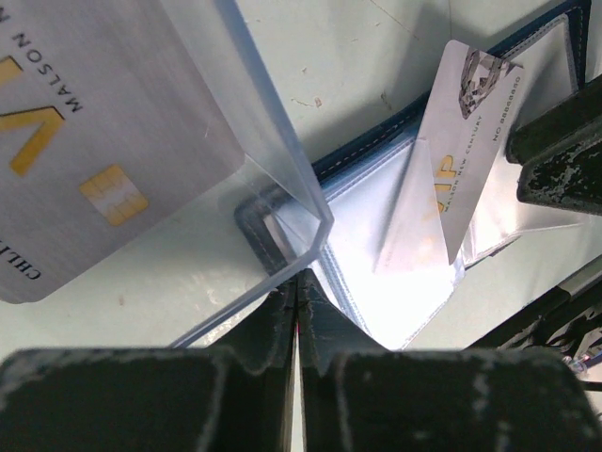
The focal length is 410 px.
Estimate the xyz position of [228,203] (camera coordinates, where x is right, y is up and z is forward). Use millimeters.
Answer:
(-23, 7, 129)

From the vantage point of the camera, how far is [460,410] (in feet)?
0.101

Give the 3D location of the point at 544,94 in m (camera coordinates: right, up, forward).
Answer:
(0.106, 0.057, 0.175)

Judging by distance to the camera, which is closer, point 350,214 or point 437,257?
point 350,214

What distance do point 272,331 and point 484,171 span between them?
0.124 m

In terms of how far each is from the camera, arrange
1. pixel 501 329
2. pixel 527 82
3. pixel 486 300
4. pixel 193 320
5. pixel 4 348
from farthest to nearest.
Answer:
pixel 501 329 > pixel 486 300 > pixel 527 82 > pixel 193 320 > pixel 4 348

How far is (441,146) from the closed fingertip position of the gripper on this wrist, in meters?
0.072

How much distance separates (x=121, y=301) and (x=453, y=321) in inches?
7.23

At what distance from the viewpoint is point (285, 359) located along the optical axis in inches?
2.85

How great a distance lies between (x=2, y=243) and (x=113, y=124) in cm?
2.9

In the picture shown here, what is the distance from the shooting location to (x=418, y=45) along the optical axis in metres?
0.134

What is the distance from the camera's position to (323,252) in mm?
140

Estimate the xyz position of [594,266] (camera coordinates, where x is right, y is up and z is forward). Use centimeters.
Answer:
(21.2, -3.0, 29.0)

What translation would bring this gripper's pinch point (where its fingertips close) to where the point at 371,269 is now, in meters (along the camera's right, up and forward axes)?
(0.028, 0.003, 0.005)

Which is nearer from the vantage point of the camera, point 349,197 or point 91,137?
point 91,137

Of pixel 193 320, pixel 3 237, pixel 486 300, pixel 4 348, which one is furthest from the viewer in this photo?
pixel 486 300

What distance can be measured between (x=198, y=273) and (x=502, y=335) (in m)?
0.229

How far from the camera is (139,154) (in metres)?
0.078

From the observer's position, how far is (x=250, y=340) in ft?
0.269

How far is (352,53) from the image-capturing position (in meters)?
0.124

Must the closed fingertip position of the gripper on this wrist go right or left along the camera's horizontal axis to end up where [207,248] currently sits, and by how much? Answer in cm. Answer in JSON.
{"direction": "left", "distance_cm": 2.9}

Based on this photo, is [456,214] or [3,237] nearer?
[3,237]

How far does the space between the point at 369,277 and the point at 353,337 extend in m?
0.072

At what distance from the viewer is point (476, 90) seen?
5.80 inches

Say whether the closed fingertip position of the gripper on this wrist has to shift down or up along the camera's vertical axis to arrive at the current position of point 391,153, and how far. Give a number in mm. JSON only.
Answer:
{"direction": "up", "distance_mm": 45}

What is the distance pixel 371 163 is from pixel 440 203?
38mm

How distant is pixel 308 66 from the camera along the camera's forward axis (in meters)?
0.120
